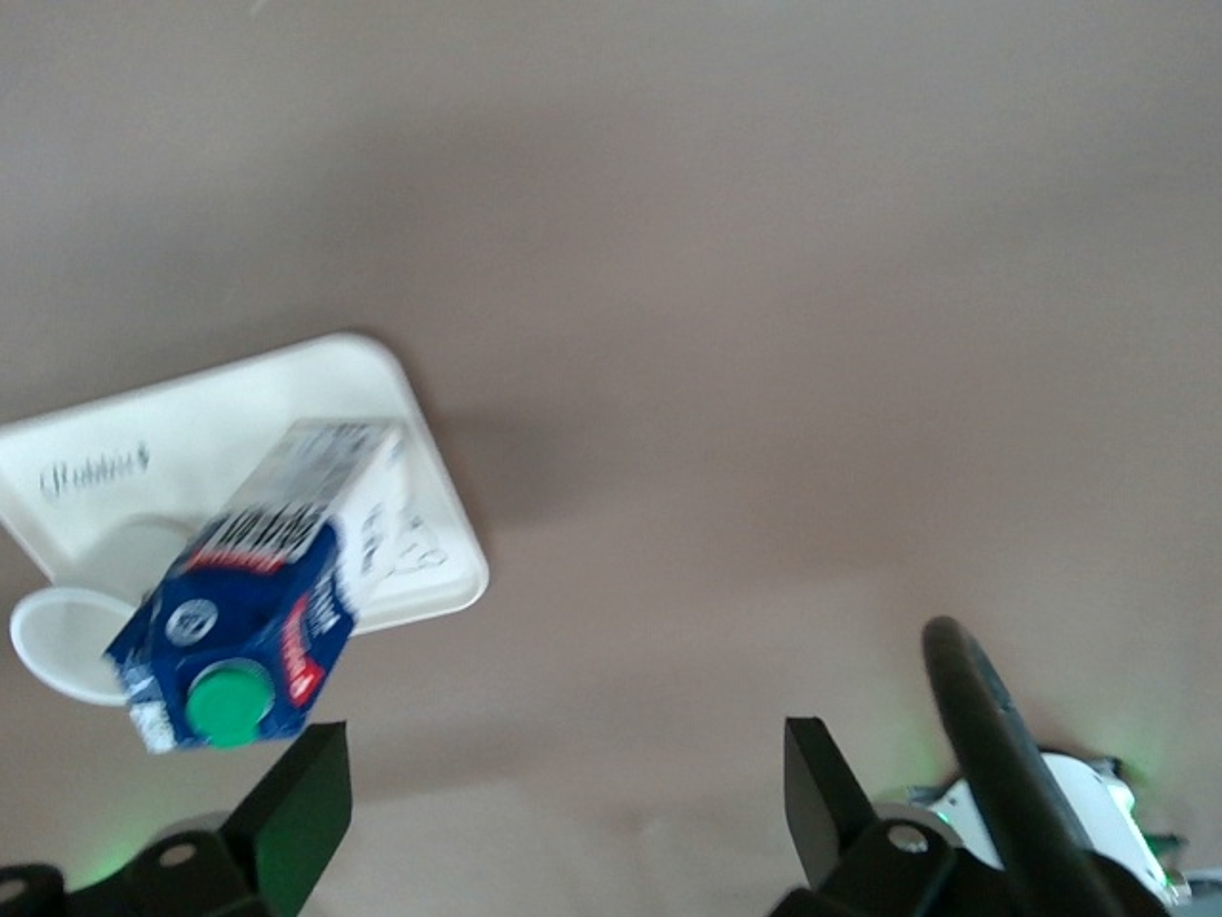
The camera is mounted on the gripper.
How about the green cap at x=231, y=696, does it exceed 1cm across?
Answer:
Yes.
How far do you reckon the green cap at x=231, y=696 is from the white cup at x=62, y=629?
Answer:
25.5cm.
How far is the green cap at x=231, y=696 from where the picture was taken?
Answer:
31.8cm.
